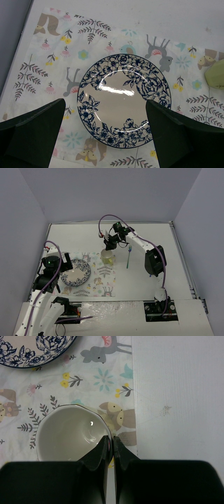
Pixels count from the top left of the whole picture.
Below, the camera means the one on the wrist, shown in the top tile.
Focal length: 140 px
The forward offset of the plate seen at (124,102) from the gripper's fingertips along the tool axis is 4in.
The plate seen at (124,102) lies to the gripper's right.
